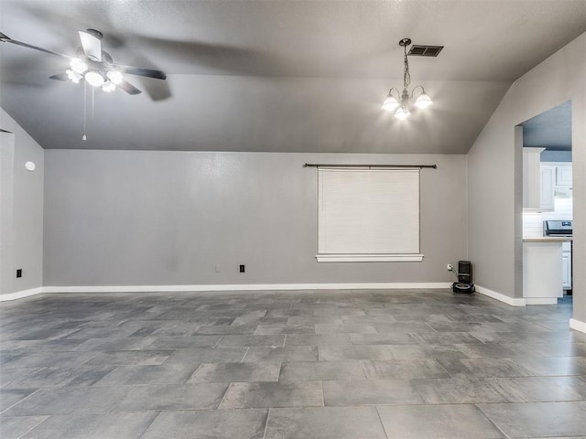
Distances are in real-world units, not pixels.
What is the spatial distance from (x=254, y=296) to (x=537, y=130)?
187 inches

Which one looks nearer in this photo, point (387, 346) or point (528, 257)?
point (387, 346)

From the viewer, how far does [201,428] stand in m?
1.52

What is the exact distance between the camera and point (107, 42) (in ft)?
9.68

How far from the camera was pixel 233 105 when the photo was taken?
13.2 ft

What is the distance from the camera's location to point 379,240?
4.84 metres

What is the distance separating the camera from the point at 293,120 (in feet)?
13.9

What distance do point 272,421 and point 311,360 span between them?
2.43 ft

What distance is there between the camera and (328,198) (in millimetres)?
4816

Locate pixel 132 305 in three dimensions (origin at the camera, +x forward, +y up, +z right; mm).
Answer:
(3850, -1211, -2249)

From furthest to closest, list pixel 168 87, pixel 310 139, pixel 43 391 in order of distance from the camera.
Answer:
pixel 310 139, pixel 168 87, pixel 43 391

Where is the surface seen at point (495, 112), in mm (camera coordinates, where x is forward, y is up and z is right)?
(4145, 1608, 3056)

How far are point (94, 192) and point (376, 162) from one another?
192 inches

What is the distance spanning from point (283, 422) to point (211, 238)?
3553 millimetres

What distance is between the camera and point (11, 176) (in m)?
4.17

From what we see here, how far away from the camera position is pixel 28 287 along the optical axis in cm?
440

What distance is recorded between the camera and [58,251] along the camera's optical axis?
462cm

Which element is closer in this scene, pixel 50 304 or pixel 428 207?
pixel 50 304

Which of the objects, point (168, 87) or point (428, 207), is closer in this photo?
point (168, 87)

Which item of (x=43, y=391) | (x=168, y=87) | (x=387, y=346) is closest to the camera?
(x=43, y=391)

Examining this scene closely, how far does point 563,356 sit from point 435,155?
11.2ft

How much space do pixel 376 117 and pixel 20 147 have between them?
18.2ft

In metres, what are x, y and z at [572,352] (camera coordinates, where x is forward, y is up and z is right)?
(2.39, -1.16, 2.43)
